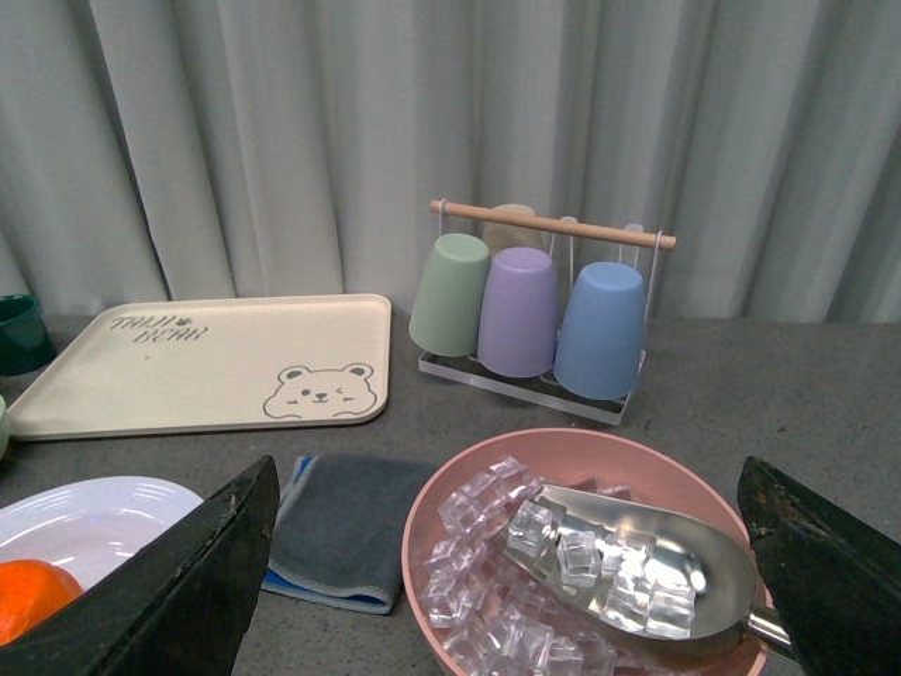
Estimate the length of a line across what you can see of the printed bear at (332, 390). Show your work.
True span ≈ 10.7 cm
Opposite edges: (271, 394), (371, 389)
Apparent span = √((371 - 271)² + (394 - 389)²) = 100 px
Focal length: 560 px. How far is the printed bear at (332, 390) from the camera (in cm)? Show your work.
Depth = focal length · true span / apparent span = 560 · 10.7 / 100 = 59.9 cm
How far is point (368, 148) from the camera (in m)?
0.654
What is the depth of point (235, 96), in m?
0.604
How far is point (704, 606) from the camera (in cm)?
28.9
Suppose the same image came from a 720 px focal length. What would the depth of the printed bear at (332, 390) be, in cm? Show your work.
Depth = focal length · true span / apparent span = 720 · 10.7 / 100 = 77.0 cm
